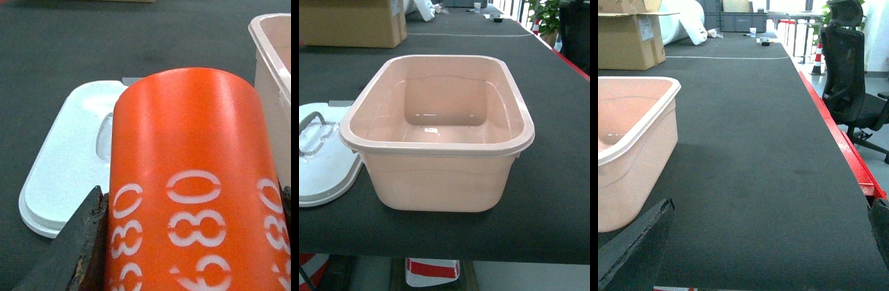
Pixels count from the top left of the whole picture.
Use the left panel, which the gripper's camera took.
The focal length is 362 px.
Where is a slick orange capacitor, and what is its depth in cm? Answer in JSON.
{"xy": [191, 192], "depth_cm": 7.6}
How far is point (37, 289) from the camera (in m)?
0.06
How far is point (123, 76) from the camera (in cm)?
70.0
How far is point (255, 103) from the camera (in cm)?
9.8
